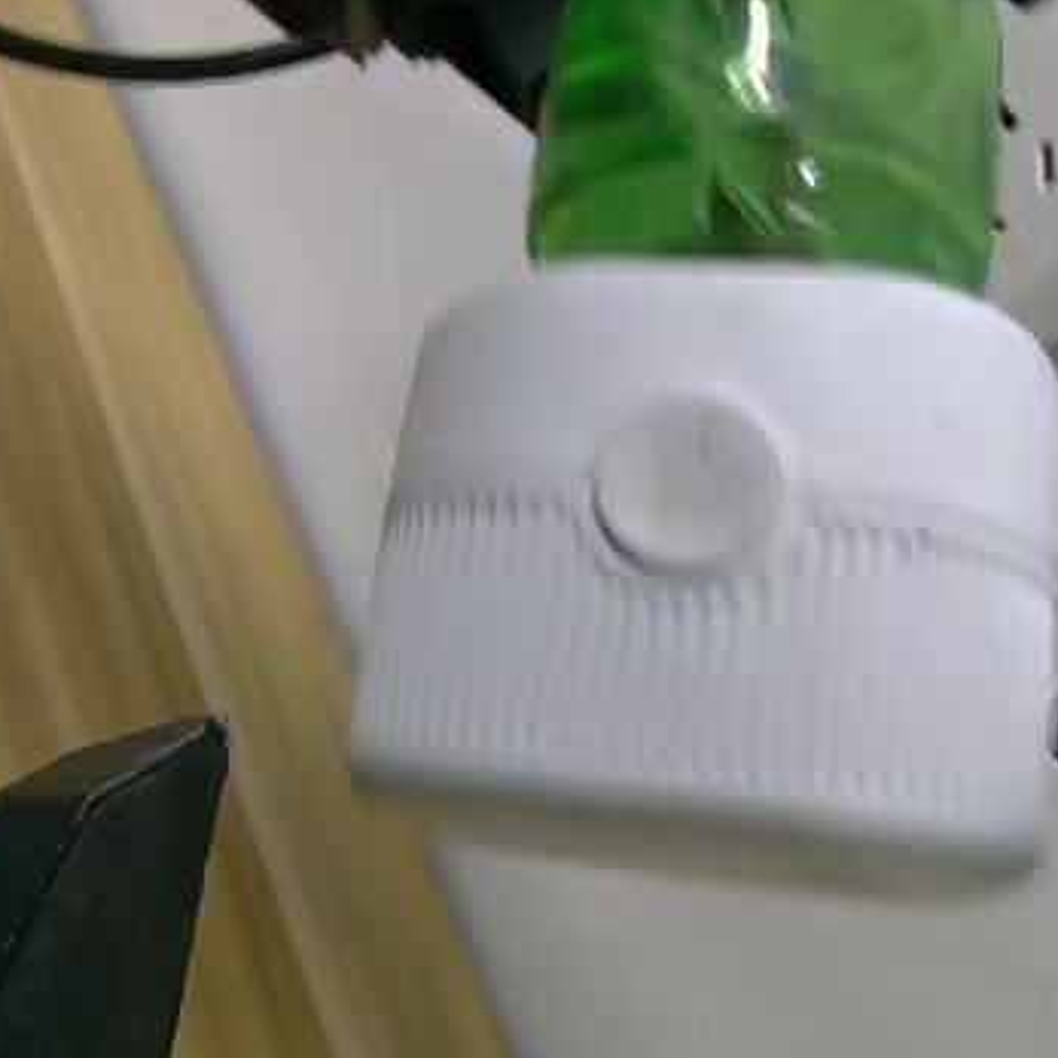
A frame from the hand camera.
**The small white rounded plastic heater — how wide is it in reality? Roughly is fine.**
Around 52 millimeters, I'd say.

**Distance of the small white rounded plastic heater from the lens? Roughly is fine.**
Somewhere near 81 millimeters.

